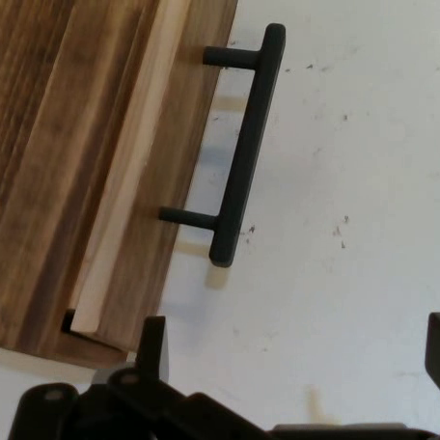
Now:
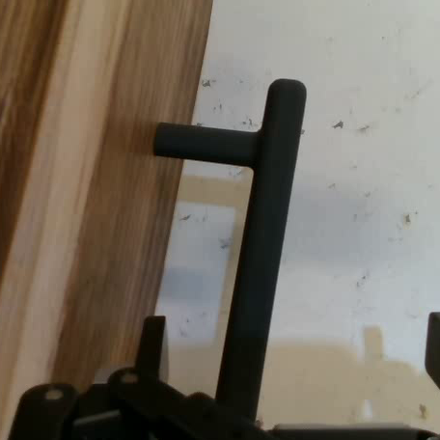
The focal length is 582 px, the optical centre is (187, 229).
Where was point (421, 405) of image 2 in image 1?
[344, 216]
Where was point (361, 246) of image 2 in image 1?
[318, 133]
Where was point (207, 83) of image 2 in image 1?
[234, 43]
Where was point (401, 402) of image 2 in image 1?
[333, 215]
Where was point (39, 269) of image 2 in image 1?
[149, 90]
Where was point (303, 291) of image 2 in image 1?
[282, 158]
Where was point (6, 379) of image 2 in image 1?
[133, 135]
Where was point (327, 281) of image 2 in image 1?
[297, 152]
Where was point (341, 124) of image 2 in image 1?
[311, 66]
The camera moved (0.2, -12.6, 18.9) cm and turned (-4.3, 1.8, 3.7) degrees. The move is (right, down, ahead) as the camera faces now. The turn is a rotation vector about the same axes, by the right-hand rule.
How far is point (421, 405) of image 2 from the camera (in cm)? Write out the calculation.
Match in image 1: (344, 216)
Lens distortion: small
Without the rotation = (344, 216) rotated by (4.3, -1.8, -3.7) degrees = (323, 163)
Parallax in y = 163 - 405 = -242 px
Pixels from centre = 163 - 229 = -66 px
Depth = (focal length * move down - pixels from centre * move ahead) / parallax = (582 * (-12.6) - (-66) * 18.9) / (-242) = (-7333.2 - (-1247.4)) / (-242) = -6085.8 / (-242) = 25.1 cm
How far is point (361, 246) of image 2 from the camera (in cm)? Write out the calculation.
Match in image 1: (318, 133)
Lens distortion: small
Without the rotation = (318, 133) rotated by (4.3, -1.8, -3.7) degrees = (293, 80)
Parallax in y = 80 - 246 = -166 px
Pixels from centre = 80 - 229 = -149 px
Depth = (focal length * move down - pixels from centre * move ahead) / parallax = (582 * (-12.6) - (-149) * 18.9) / (-166) = (-7333.2 - (-2816.1)) / (-166) = -4517.1 / (-166) = 27.2 cm
